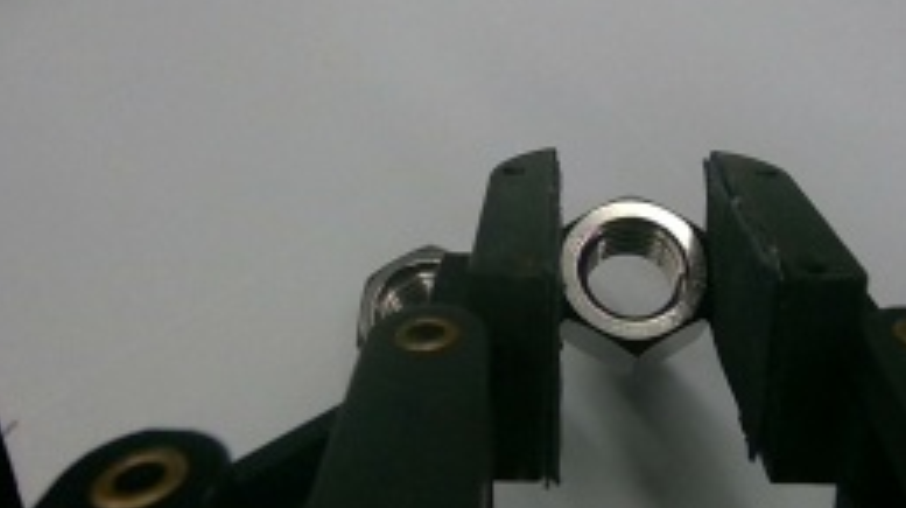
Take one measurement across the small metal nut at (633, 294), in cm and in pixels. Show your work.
True size ≈ 2.0 cm
Opposite edges: (633, 201), (633, 366)
Size in the image = 366 − 201 = 165 px
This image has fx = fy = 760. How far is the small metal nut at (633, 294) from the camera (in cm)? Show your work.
Depth = focal length × true size / size in the image = 760 × 2.0 / 165 = 9.2 cm
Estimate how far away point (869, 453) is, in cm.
6.7
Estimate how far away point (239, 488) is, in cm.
6.1
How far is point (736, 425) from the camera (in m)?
0.117
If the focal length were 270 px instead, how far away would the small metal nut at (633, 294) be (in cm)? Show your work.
Depth = focal length × true size / size in the image = 270 × 2.0 / 165 = 3.3 cm
